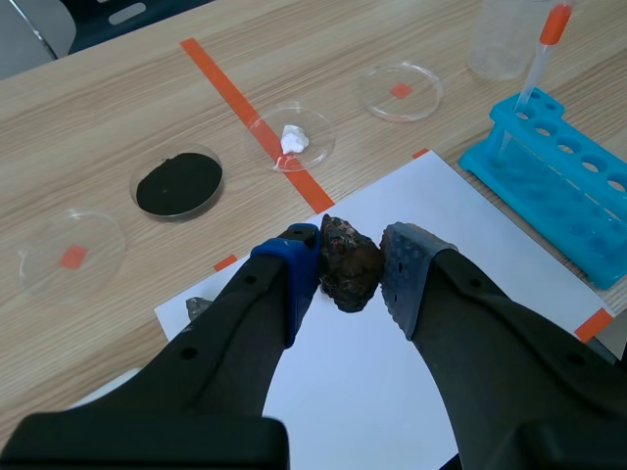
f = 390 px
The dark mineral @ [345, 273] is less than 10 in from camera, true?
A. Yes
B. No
A. Yes
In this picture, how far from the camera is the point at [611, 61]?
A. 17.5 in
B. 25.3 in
A. 17.5 in
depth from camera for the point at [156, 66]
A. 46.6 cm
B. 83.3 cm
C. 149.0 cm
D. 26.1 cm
A. 46.6 cm
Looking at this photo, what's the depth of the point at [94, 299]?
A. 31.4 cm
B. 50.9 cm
A. 31.4 cm
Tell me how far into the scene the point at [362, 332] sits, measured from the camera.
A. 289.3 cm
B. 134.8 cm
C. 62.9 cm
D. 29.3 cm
D. 29.3 cm
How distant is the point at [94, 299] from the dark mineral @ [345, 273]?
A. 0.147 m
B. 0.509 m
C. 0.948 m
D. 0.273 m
D. 0.273 m
